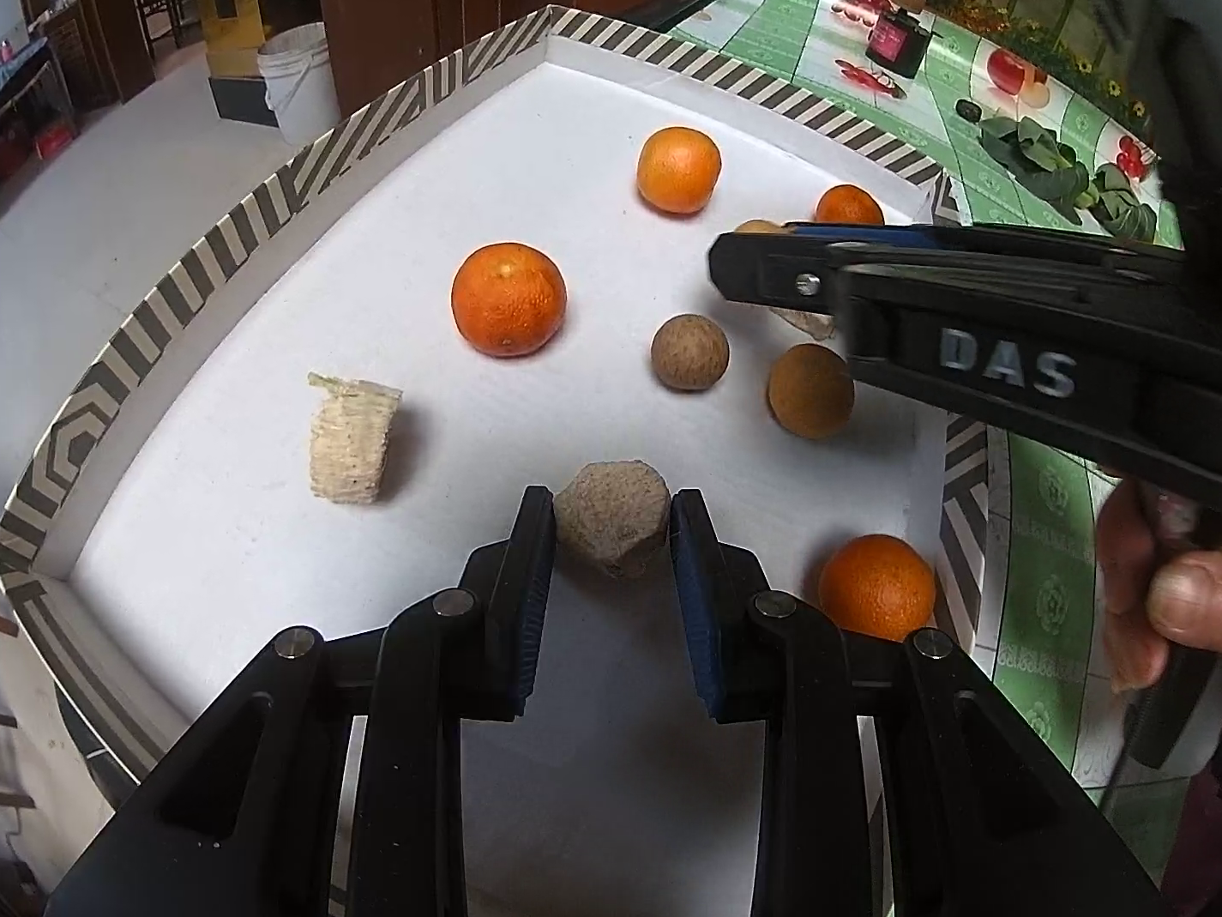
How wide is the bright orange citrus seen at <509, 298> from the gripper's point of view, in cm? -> Somewhere near 3.1 cm.
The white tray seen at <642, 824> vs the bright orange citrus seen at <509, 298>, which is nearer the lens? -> The white tray, I think.
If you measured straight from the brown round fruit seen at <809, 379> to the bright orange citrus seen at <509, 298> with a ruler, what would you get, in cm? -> approx 8.5 cm
